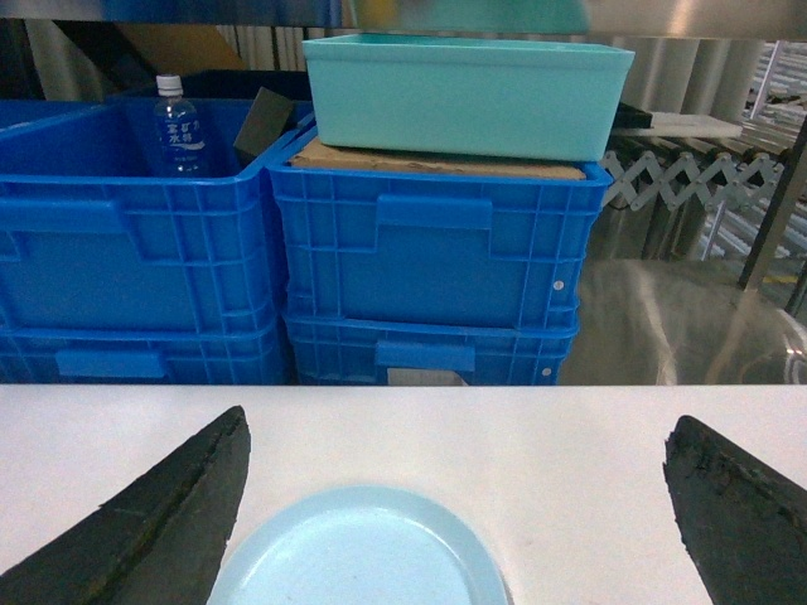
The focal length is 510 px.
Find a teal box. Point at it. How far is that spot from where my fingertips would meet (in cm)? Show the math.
Where the fingertips would meet: pixel (457, 427), depth ~ 10.1 cm
Teal box: pixel (467, 96), depth ~ 48.5 cm
Ahead = object depth - fingertip depth = 48.5 - 10.1 = 38.4 cm
Right of the fingertips ~ 4.4 cm
Down from the fingertips ~ -23.3 cm
Distance = sqrt(ahead**2 + right**2 + down**2) = sqrt(38.4**2 + 4.4**2 + (-23.3)**2) = 45.1 cm
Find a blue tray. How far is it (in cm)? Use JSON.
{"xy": [358, 555], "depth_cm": 35.4}
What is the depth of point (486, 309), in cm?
52.2
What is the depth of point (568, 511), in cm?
39.4
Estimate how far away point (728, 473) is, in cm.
8.2
